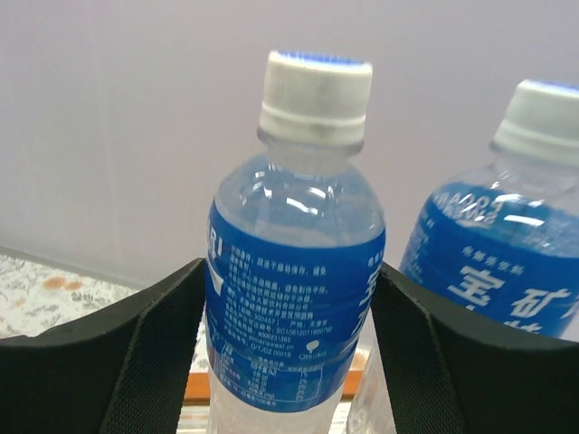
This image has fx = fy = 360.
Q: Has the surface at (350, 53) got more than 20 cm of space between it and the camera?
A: yep
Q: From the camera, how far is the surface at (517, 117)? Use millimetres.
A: 114 mm
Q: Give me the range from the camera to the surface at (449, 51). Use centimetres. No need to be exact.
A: 44 cm
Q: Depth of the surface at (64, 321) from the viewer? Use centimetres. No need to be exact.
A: 63 cm
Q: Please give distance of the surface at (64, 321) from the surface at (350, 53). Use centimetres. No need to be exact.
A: 65 cm
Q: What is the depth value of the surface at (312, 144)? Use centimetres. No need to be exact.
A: 10 cm
